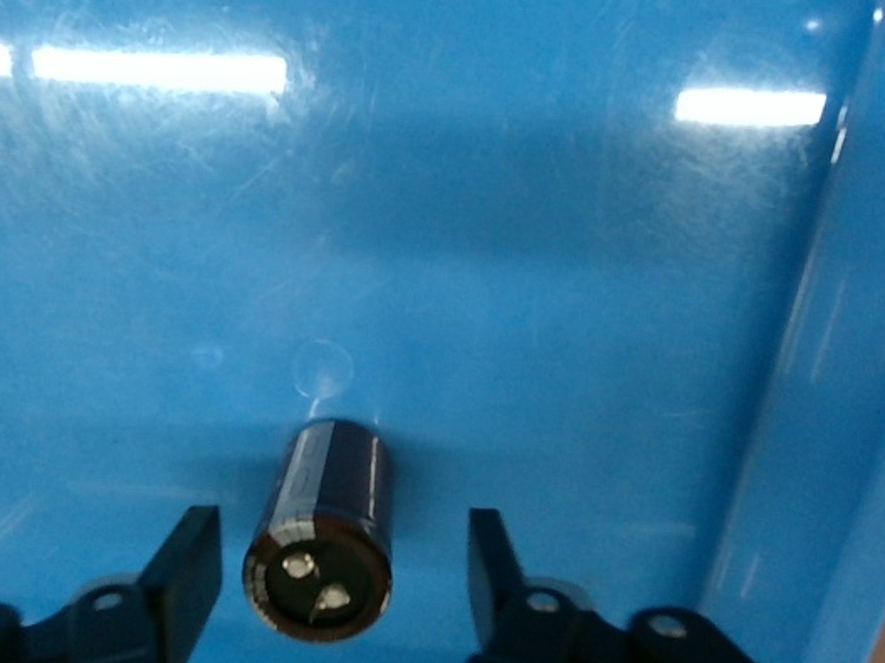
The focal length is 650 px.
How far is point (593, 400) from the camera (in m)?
0.166
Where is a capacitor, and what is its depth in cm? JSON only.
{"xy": [319, 556], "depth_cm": 12.8}
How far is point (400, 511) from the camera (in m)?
0.176
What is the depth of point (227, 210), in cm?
15.4
